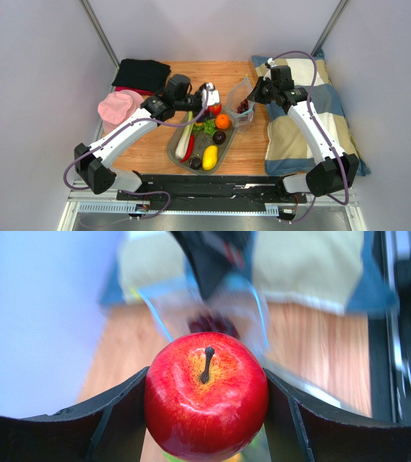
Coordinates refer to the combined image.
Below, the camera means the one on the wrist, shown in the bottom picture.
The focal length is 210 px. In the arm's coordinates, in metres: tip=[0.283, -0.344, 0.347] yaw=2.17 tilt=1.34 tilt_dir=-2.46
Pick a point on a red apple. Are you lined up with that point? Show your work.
Red apple: at (206, 395)
Going straight down, the gripper lands at: (207, 374)
Offset right in the image ≈ 0.013 m
Offset up in the image ≈ -0.023 m
Image right, in the arm's axes = (cos(yaw), sin(yaw)) = (cos(2.17), sin(2.17)) = (-0.564, 0.826)
Image up, in the arm's axes = (-sin(yaw), cos(yaw)) = (-0.826, -0.564)
Move = offset right · image right + offset up · image up = 0.013 · (-0.564, 0.826) + (-0.023) · (-0.826, -0.564) = (0.012, 0.024) m
Goal = tip + move = (0.283, -0.344) + (0.012, 0.024) = (0.295, -0.320) m
Length of the move = √(0.012² + 0.024²) = 0.027 m
Lined up (within 0.02 m)? 0.027 ≥ 0.02, so no
